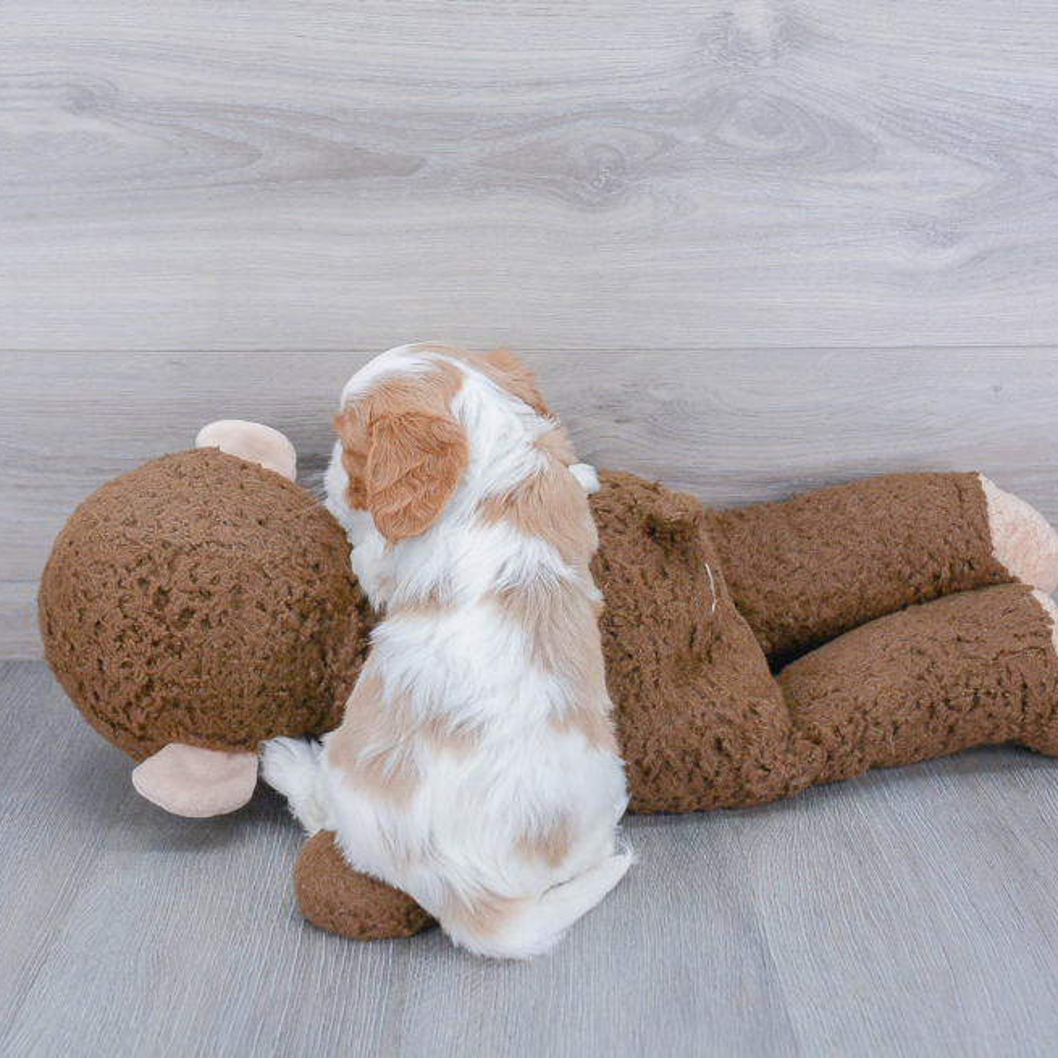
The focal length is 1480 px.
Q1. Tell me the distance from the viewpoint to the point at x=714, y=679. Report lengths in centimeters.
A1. About 68.1 centimeters from the camera.

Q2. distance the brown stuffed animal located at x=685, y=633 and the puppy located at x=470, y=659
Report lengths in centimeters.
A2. roughly 12.7 centimeters

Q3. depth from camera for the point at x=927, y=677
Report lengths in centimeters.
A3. Around 69.0 centimeters.

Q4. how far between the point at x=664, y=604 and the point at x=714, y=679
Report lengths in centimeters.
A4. 4.2 centimeters or so.

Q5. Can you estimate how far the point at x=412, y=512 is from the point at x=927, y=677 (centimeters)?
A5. 26.4 centimeters

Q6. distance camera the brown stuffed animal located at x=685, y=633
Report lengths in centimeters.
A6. Approximately 67.7 centimeters.

